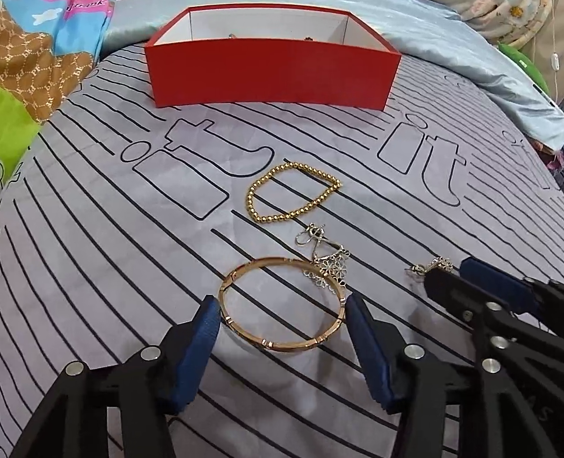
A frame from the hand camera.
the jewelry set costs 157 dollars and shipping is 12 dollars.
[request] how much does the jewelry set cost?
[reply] the jewelry set costs 157 dollars.
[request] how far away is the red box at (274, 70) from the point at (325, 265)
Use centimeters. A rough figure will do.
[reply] 17 cm
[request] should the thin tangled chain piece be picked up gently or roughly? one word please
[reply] gently
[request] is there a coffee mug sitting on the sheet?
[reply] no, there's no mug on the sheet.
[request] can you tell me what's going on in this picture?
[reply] a black gripper is reaching toward a round bangle on a striped sheet, with a beaded bracelet, some small silvery jewelry and an open red box nearby.
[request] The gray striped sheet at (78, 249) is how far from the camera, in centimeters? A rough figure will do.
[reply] 14 cm
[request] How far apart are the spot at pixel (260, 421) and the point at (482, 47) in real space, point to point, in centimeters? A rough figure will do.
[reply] 108 cm
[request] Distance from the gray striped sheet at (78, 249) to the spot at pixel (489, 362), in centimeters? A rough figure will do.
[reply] 21 cm
